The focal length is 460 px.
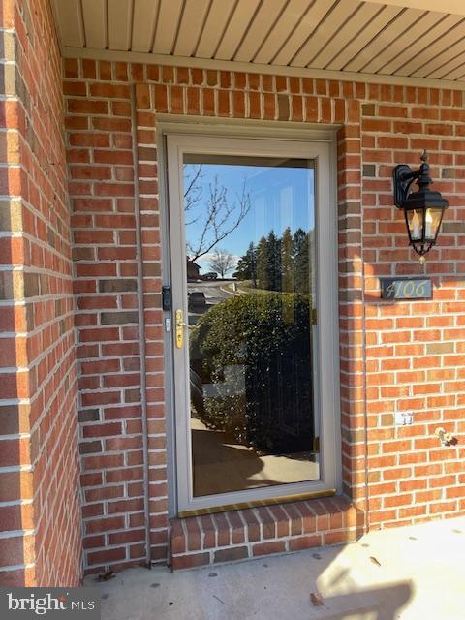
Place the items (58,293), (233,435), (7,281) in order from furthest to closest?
(233,435) → (58,293) → (7,281)

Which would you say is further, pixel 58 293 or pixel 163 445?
pixel 163 445

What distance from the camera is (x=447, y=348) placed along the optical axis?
2691 mm

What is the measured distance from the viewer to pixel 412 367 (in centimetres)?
265

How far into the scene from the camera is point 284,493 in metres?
2.63

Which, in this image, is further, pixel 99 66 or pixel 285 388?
pixel 285 388

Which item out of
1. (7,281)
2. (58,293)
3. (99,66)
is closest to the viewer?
(7,281)

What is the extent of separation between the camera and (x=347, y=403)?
2588 millimetres

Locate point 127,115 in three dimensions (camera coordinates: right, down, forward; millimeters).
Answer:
(-516, -953, 2246)

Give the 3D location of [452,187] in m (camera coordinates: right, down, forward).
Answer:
(1.29, -0.72, 2.67)

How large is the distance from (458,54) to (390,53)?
0.35 metres

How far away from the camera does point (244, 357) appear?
8.64 feet

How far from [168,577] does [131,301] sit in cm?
137

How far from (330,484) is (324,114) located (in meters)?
2.09

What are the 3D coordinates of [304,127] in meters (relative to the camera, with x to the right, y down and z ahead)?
(0.40, -1.01, 2.53)

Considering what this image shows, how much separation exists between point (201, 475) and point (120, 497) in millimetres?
455

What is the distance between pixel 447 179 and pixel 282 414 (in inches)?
65.8

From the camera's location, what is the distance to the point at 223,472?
2584 millimetres

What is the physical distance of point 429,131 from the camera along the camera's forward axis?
263 centimetres

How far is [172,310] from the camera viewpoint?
7.96 ft

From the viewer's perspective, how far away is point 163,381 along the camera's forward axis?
2.31 m

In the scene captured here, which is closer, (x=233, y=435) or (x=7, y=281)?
(x=7, y=281)

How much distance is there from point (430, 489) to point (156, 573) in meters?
1.62
